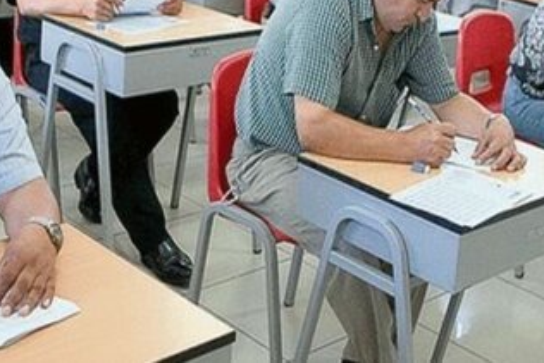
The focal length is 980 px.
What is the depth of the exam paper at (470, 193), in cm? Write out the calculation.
Edge pixels: (391, 197), (532, 193)
Actual size: about 28.0 cm
Size in pixels = sqrt((532 - 391)^2 + (197 - 193)^2) = 141 px
Depth = focal length * actual size / size in pixels = 980 * 28.0 / 141 = 194.6 cm
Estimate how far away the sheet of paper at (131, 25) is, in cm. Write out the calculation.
Edge pixels: (93, 25), (180, 21)
Actual size: about 27.9 cm
Size in pixels = sqrt((180 - 93)^2 + (25 - 21)^2) = 87 px
Depth = focal length * actual size / size in pixels = 980 * 27.9 / 87 = 314.3 cm
